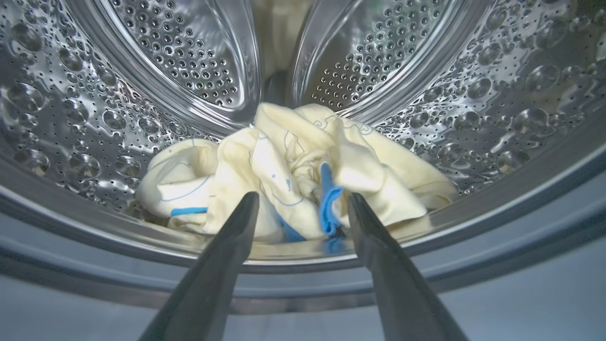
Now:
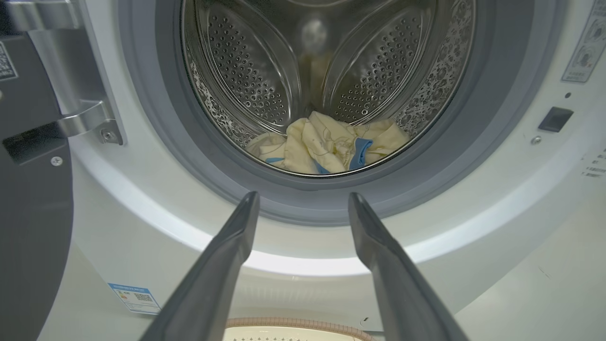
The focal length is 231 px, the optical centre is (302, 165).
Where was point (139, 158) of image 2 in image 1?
out of view
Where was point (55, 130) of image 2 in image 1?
out of view
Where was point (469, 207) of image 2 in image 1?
out of view
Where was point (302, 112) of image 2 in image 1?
[261, 92]
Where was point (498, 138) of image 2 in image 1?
out of view
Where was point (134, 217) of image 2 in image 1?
out of view
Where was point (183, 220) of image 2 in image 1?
out of view
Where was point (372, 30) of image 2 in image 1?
out of view
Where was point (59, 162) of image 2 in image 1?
out of view
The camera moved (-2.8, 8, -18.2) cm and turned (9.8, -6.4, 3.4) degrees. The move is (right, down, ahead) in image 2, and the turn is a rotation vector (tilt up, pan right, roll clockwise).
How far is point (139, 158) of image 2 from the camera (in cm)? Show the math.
Same point in image 1: out of view, so can't triangulate
Estimated depth ≈ 22.4 cm
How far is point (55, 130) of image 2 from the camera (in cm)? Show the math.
Same point in image 1: out of view, so can't triangulate
Estimated depth ≈ 15.8 cm
